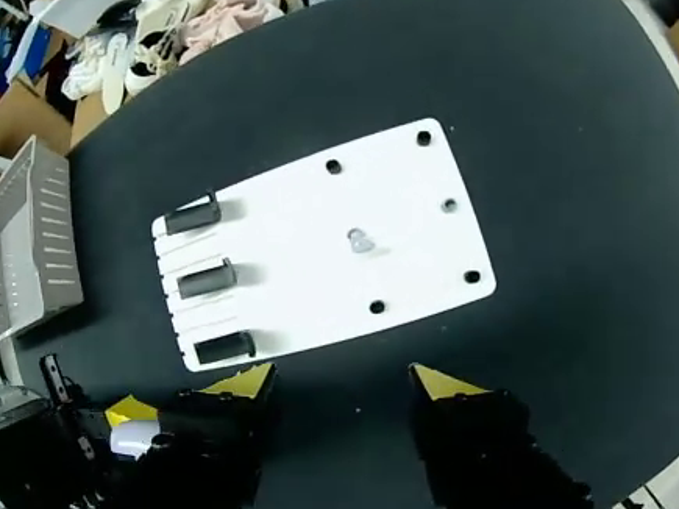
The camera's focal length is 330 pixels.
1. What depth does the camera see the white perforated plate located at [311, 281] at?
27.4 cm
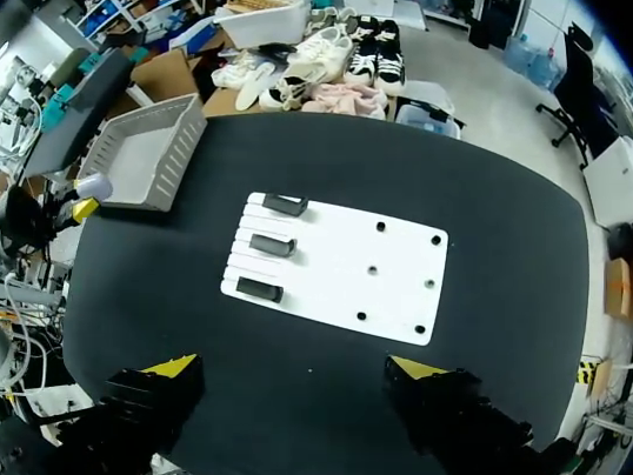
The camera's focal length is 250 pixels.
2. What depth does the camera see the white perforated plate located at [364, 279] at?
31.3 cm
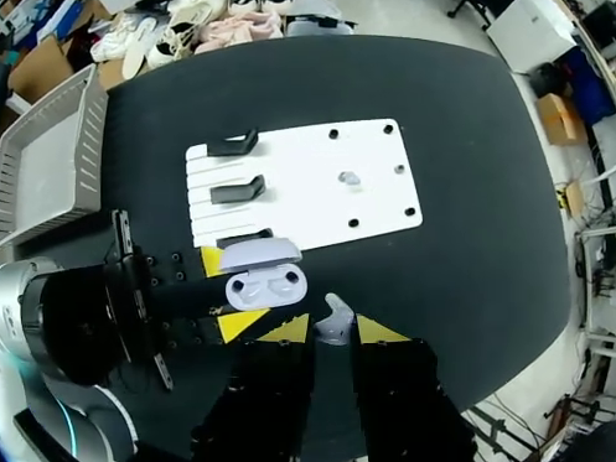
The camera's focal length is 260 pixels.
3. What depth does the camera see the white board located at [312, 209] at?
32.2 cm
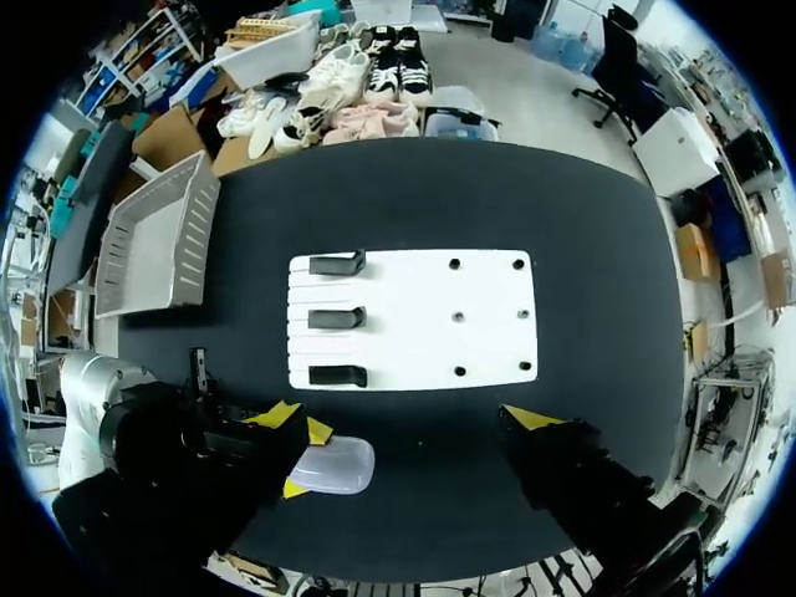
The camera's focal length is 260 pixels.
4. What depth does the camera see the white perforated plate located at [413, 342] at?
29.1 cm
